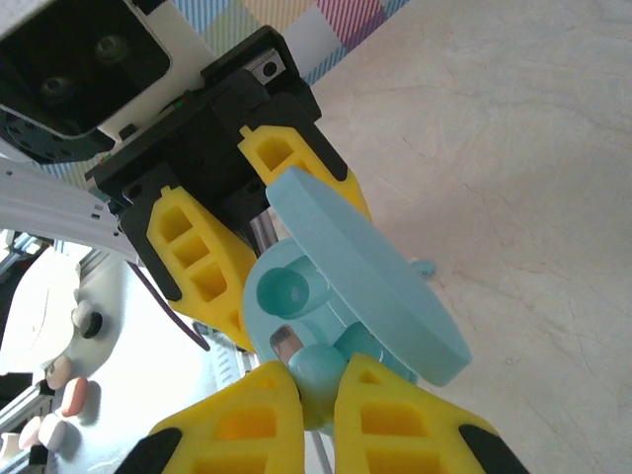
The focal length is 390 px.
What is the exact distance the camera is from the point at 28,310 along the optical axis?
0.745 metres

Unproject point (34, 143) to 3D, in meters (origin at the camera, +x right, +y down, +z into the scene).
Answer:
(-0.174, -0.060, 0.242)

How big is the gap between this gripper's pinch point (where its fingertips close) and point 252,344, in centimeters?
3.0

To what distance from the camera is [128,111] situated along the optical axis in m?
0.143

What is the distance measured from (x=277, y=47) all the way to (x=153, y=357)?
54.7 cm

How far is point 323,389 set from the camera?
0.268 ft

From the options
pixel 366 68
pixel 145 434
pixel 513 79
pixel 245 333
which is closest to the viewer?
pixel 245 333

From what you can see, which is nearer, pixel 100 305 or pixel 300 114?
pixel 300 114

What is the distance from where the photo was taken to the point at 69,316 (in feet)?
2.454

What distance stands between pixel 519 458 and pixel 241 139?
1.019 ft

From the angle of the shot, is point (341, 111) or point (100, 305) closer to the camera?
point (341, 111)

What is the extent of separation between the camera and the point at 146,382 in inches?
22.30

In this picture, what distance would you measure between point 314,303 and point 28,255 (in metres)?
1.204

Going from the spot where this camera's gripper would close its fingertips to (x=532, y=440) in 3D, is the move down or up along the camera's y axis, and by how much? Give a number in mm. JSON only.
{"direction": "down", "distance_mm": 117}

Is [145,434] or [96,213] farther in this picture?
[145,434]

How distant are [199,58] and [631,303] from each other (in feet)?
1.113

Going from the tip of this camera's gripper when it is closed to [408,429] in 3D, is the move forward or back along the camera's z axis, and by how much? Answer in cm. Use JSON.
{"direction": "back", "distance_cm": 2.2}

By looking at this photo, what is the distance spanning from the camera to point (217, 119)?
5.70 inches

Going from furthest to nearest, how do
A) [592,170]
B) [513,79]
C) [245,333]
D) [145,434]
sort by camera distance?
[145,434] → [513,79] → [592,170] → [245,333]

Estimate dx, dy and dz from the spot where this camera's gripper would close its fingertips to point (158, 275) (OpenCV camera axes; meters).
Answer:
(-0.052, -0.023, 0.036)

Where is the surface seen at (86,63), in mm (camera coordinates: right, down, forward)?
(-57, -44, 98)

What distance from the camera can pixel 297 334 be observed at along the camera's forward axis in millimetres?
110

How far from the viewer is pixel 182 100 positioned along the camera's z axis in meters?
0.148

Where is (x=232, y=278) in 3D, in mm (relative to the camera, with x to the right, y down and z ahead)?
(-25, 13, 125)

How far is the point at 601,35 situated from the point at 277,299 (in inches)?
18.48

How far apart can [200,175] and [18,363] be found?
0.793 m

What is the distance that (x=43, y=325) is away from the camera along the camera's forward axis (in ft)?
2.289
